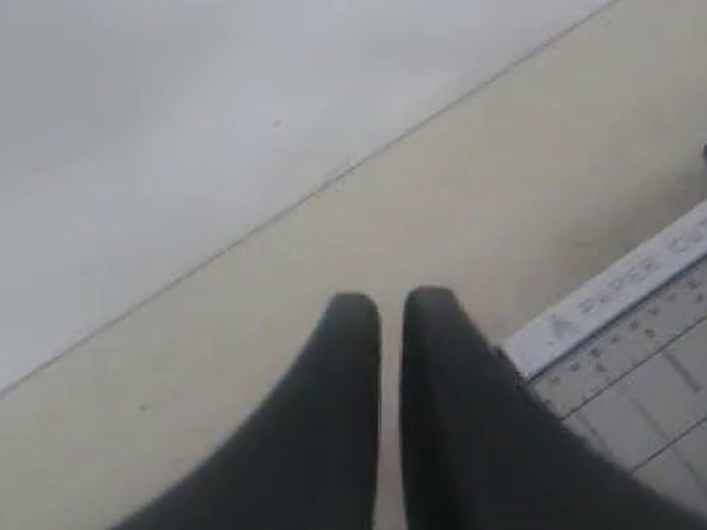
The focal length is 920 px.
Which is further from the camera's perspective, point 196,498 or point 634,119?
point 634,119

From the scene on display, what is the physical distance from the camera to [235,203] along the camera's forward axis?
1.526 ft

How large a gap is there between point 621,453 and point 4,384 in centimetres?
30.7

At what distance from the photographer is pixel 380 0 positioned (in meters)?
0.398

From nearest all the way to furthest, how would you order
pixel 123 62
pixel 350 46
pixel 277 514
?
pixel 277 514
pixel 123 62
pixel 350 46

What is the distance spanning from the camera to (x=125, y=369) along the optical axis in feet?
1.594

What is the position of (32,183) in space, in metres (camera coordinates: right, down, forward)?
(-0.129, -0.034, 0.380)

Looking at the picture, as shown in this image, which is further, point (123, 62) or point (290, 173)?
point (290, 173)

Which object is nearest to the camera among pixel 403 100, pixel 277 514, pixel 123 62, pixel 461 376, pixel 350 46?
pixel 277 514

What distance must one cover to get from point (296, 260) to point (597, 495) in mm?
414

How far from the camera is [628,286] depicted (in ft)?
1.228

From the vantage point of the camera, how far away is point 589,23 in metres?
0.489

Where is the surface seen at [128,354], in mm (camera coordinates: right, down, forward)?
(-114, 44, 489)

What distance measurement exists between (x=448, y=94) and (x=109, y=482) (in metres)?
0.253

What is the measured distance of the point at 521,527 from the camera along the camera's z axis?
0.212 feet

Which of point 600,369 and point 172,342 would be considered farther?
point 172,342

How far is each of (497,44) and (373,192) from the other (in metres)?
0.101

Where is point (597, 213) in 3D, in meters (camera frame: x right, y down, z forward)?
(0.118, -0.025, 0.444)

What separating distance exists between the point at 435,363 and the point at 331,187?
0.401 m

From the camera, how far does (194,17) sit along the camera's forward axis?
1.161ft

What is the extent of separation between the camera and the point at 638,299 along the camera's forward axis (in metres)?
0.377

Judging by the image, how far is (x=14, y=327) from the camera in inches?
17.88

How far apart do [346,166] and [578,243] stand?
128 millimetres
